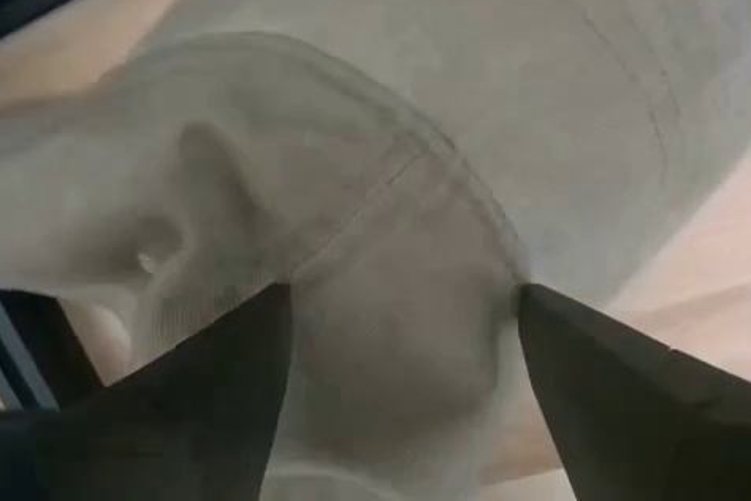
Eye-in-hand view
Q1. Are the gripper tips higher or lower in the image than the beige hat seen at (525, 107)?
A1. In the image, the gripper tips appear lower than the beige hat seen at (525, 107).

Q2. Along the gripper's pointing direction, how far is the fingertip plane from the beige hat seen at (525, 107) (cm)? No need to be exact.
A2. About 3 centimeters.

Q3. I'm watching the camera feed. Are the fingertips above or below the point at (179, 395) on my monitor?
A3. The fingertips appear above the point at (179, 395) in the image.

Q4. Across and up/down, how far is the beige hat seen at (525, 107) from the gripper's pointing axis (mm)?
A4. Aligning the claw with the beige hat seen at (525, 107) in gripper coordinates takes 30 millimeters right and 37 millimeters up.

